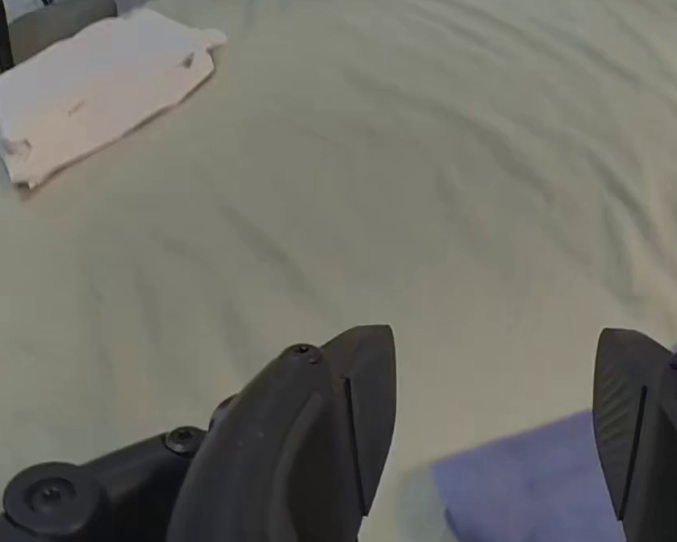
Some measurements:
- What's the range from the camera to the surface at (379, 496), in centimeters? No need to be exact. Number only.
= 21
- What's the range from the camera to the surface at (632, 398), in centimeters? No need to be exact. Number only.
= 8
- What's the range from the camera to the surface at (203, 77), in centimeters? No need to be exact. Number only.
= 45
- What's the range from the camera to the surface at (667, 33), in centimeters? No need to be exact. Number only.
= 44
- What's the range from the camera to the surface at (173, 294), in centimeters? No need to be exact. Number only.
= 30
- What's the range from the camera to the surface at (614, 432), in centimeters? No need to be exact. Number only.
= 9
